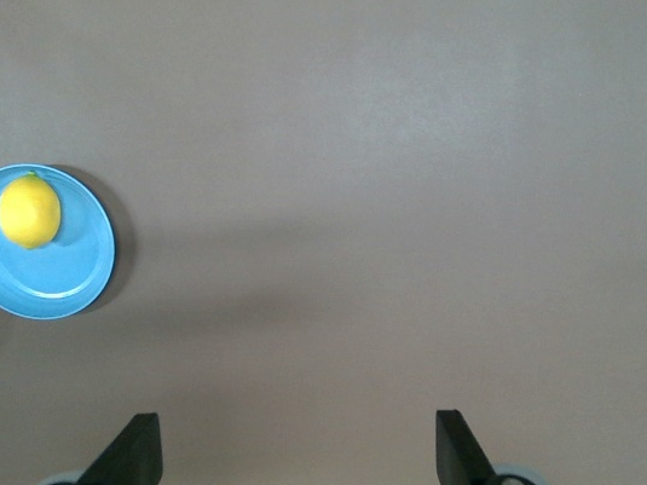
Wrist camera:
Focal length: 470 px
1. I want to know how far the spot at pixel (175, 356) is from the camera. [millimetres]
About 635 mm.
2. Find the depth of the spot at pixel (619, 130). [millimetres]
About 566 mm.
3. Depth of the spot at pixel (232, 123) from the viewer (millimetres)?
About 580 mm.
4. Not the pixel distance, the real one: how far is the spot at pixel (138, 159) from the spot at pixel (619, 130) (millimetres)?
About 598 mm.
